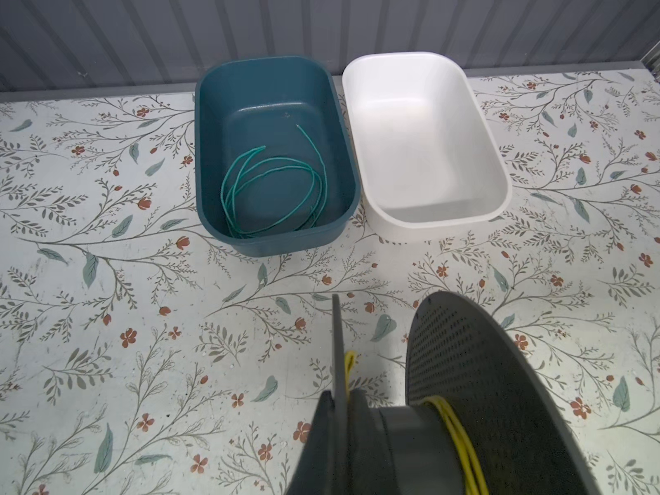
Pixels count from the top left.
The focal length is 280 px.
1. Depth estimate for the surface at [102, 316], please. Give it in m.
About 0.300 m
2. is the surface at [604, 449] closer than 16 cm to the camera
Nope
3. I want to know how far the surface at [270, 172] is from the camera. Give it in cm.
About 36.6 cm
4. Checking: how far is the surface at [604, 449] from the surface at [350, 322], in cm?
About 26.9 cm
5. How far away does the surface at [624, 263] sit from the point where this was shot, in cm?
About 33.0 cm
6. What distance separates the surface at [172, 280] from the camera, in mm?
About 316 mm
